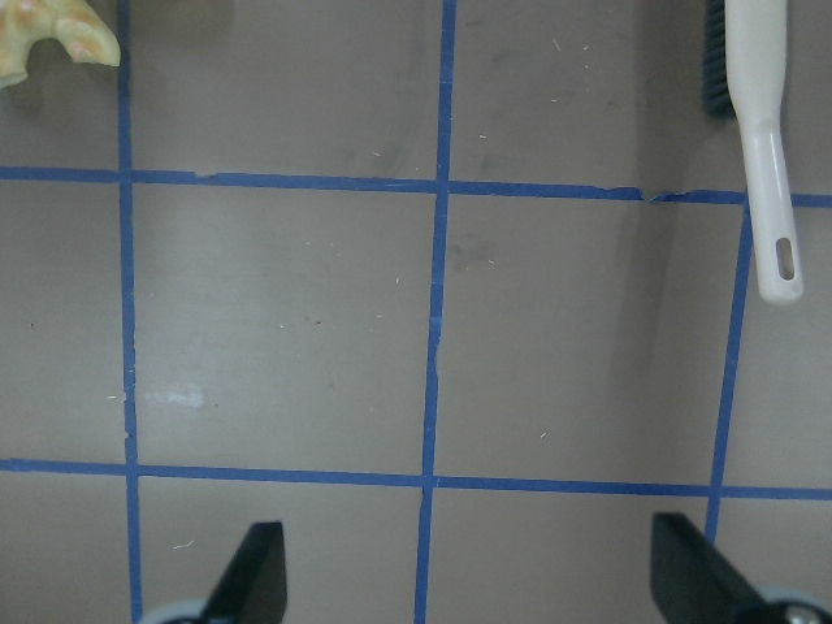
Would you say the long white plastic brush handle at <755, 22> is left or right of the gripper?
Pretty sure it's right.

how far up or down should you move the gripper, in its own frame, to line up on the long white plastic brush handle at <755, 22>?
Move the gripper 8.8 in up.

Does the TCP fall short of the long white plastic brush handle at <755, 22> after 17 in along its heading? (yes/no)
No

